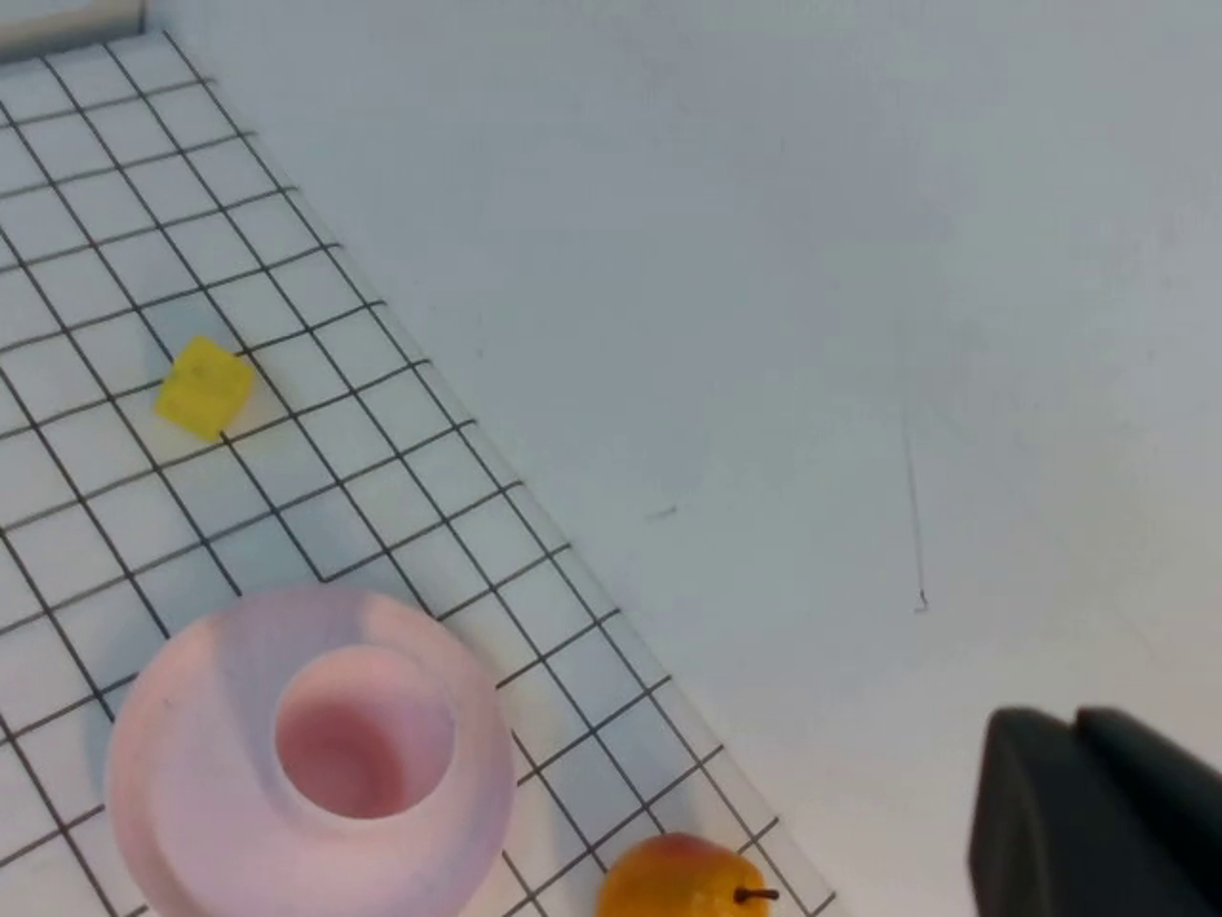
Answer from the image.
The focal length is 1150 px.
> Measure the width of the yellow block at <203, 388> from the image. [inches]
1.6
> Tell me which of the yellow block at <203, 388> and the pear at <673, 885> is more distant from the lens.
yellow block
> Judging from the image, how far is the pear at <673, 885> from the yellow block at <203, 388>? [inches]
13.8
